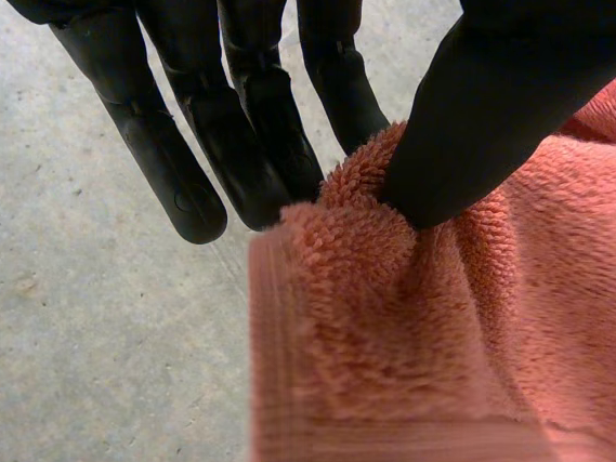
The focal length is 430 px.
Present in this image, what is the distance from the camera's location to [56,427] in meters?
0.556

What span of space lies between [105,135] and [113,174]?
2.34 inches

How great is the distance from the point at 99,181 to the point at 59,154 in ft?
0.208

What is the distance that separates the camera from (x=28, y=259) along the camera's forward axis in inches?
22.47

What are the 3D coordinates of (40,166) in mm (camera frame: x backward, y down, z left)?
(-591, -90, 371)

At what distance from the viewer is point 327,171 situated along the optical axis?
29.26 inches

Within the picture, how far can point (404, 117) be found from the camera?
81.8 cm

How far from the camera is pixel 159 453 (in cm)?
59.3

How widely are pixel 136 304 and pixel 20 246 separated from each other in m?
0.169

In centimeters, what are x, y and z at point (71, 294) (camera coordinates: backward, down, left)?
(-58.3, 8.8, 32.4)

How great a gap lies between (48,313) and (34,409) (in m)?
0.124

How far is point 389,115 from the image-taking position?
80.5 cm

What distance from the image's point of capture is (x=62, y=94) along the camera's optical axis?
613mm

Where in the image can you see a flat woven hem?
(400, 448)

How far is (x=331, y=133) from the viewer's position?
2.482 feet

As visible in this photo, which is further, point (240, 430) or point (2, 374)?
point (240, 430)
